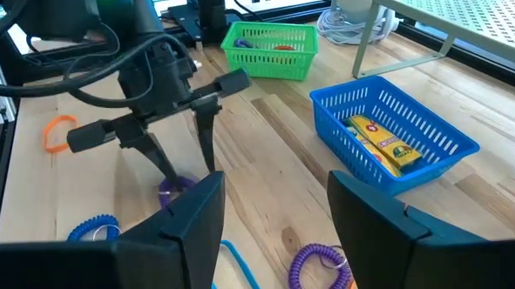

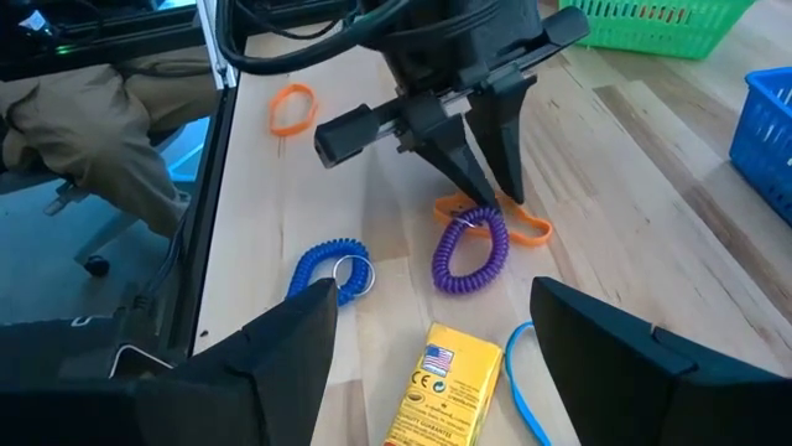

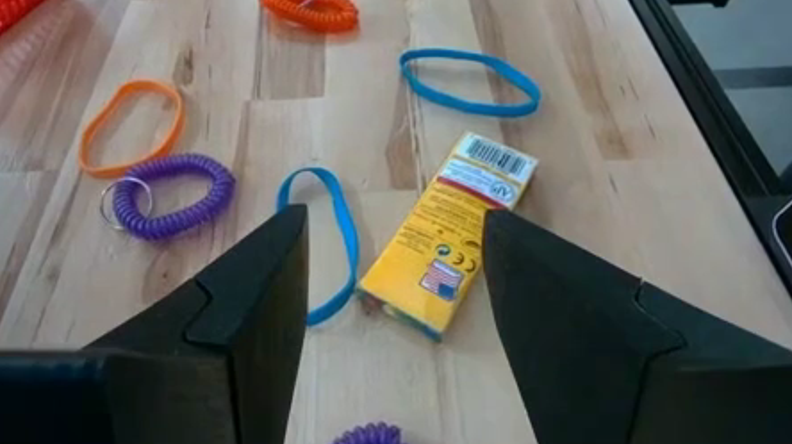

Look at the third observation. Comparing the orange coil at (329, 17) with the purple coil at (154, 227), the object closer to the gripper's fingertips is the purple coil.
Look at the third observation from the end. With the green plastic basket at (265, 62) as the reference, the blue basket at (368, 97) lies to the right in the picture.
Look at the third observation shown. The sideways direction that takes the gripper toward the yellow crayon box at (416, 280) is right.
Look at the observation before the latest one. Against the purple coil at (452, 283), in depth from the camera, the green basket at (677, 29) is farther.
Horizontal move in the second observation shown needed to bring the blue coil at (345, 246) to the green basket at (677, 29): right.
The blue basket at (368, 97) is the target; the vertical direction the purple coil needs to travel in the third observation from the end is up.
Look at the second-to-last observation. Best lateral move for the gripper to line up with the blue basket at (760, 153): right.
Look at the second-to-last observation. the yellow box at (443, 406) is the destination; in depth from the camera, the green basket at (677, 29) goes closer
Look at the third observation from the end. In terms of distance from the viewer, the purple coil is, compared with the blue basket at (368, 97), closer.
